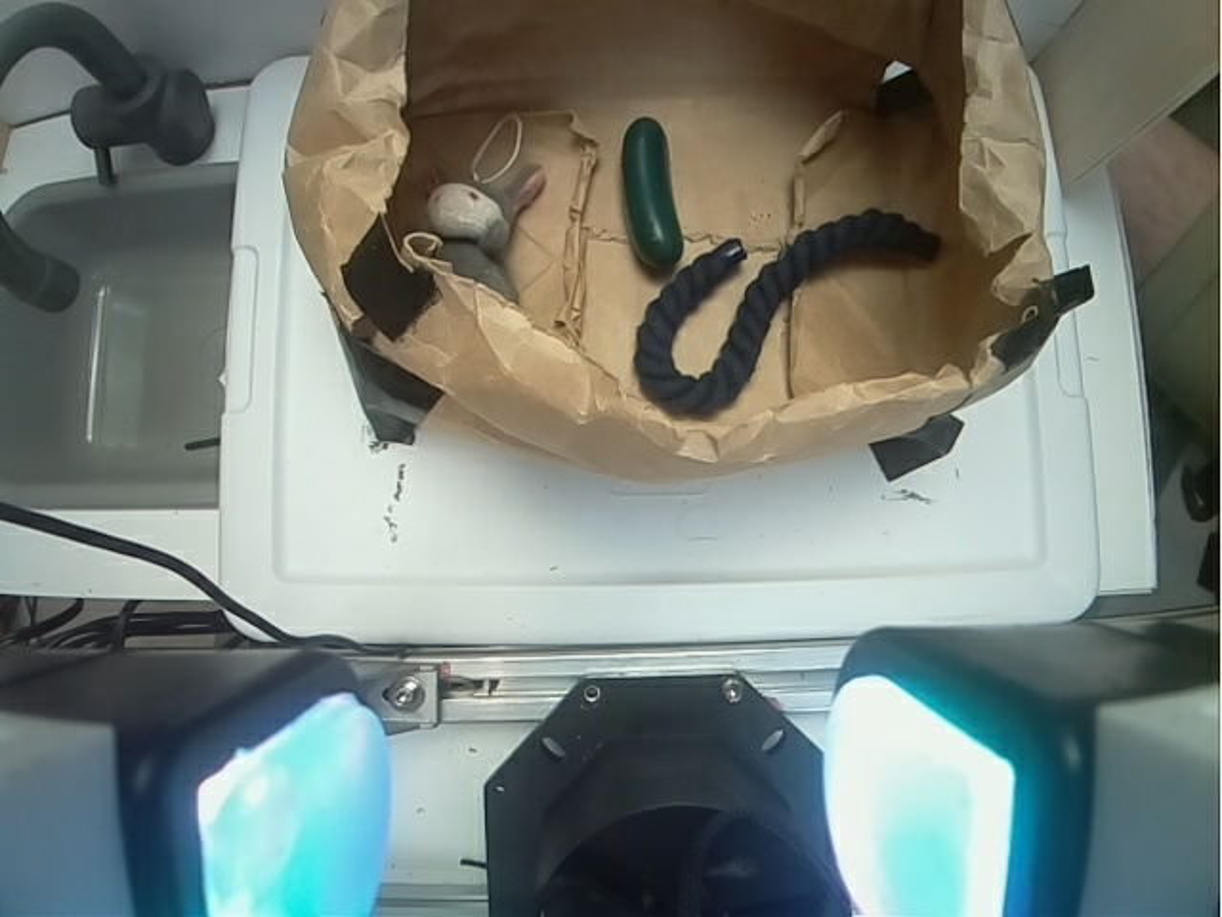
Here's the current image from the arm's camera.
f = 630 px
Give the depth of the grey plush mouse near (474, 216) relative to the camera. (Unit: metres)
Somewhere near 0.256 m.
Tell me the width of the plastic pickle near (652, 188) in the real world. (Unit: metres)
Around 0.021 m, I'd say.
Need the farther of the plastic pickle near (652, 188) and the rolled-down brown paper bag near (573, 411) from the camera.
The plastic pickle, it's more distant.
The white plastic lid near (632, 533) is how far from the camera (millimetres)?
Estimated at 284 mm.
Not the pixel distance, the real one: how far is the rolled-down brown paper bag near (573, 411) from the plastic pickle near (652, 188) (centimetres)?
Looks like 16.1 cm.
